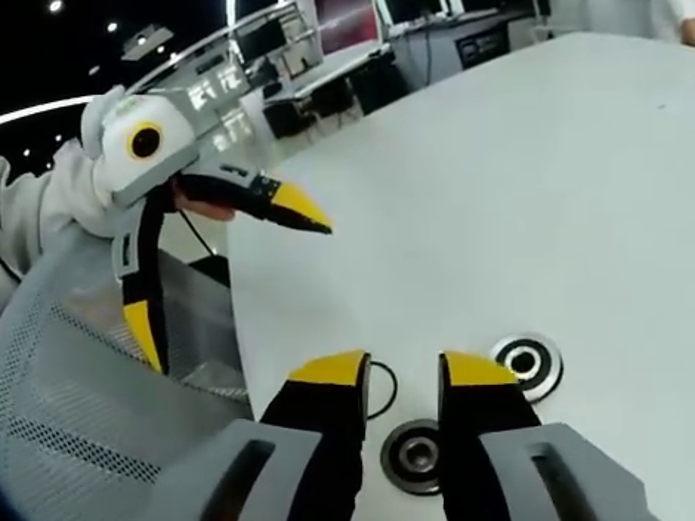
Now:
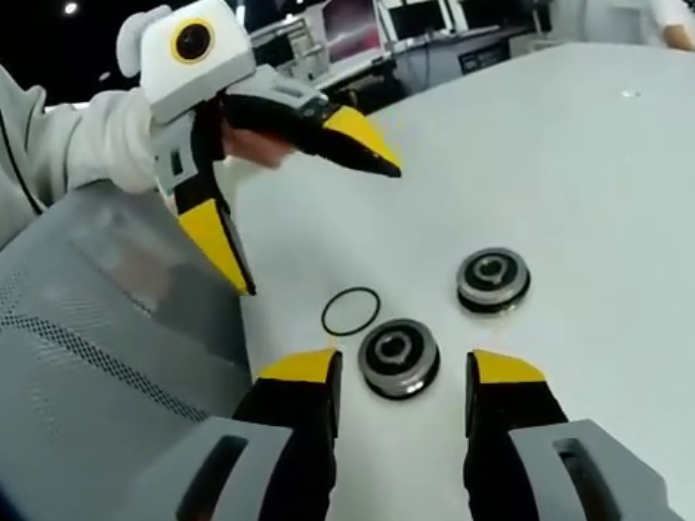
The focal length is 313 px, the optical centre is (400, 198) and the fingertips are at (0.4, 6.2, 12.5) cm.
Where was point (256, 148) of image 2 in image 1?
[213, 213]
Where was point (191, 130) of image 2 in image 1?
[140, 220]
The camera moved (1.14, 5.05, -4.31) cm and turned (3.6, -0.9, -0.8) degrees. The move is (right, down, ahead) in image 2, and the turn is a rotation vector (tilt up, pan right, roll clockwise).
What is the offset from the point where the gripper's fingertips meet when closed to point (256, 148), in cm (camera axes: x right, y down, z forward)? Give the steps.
Match in image 1: (213, 213)
Lens distortion: large, but it mostly cancels out here
Without the rotation = (213, 213) rotated by (-3.6, 0.9, 0.8) degrees = (218, 230)
Shift in y = 230 - 148 = 82 px
Pixels from centre = 230 - 198 = 32 px
Depth = (focal length * move down - pixels from centre * move ahead) / shift = (313 * 5.05 - 32 * (-4.31)) / 82 = (1580.65 - (-137.92)) / 82 = 1718.57 / 82 = 21.0 cm
Right of the camera ~ -10.5 cm
Down from the camera ~ -3.6 cm
From the fingertips = (right, down, depth) - fingertips = (-10.5, -3.6, 21.0) - (0.4, 6.2, 12.5) = (-10.9, -9.8, 8.5) cm
Between the fingers? no
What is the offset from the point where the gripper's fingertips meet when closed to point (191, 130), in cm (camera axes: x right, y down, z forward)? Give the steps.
Match in image 1: (140, 220)
Lens distortion: too large to triangulate
Estimated depth ~ 14.8 cm
Right of the camera ~ -12.0 cm
Down from the camera ~ -3.9 cm
From the fingertips = (right, down, depth) - fingertips = (-12.0, -3.9, 14.8) - (0.4, 6.2, 12.5) = (-12.4, -10.1, 2.3) cm
Between the fingers? no
